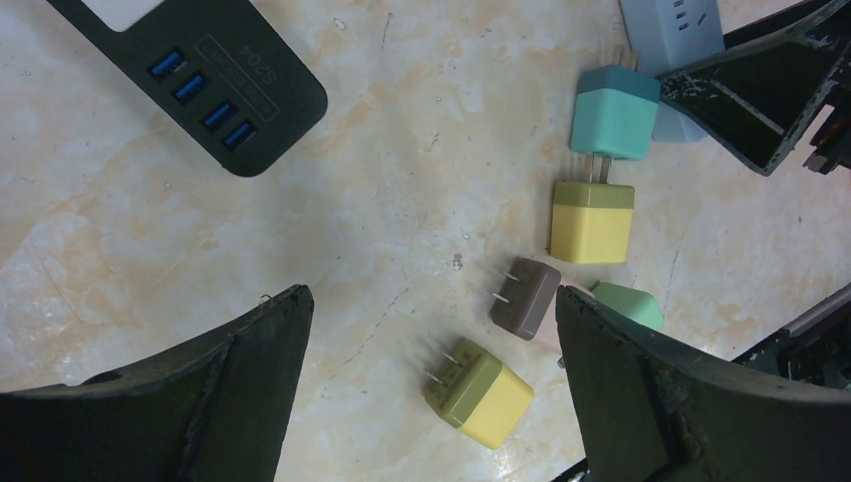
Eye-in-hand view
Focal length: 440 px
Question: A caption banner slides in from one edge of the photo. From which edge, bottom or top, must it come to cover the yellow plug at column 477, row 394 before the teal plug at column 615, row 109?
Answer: Bottom

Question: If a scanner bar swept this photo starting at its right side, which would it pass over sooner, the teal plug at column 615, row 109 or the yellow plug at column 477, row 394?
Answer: The teal plug

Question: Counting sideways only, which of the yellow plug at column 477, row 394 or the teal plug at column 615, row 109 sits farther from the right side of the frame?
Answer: The yellow plug

